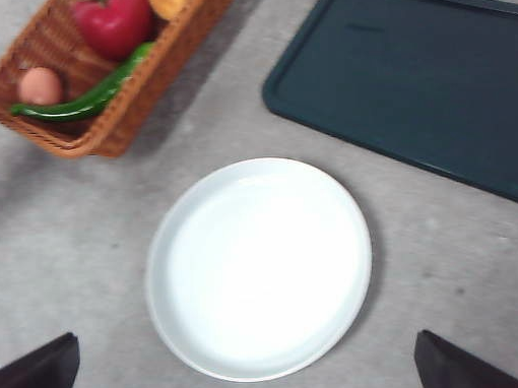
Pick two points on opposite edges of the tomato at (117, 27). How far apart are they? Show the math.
Physical span ≈ 7.4 cm
Endpoints: (78, 27), (151, 27)
Apparent span = 151 - 78 = 73 px
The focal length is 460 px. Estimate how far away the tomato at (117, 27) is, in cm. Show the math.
Distance = focal length * physical span / apparent span = 460 * 7.4 / 73 = 46.6 cm
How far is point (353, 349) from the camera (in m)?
0.339
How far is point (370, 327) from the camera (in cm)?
34.1
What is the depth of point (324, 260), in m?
0.365
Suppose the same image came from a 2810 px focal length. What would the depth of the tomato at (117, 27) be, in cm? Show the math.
Distance = focal length * physical span / apparent span = 2810 * 7.4 / 73 = 284.8 cm
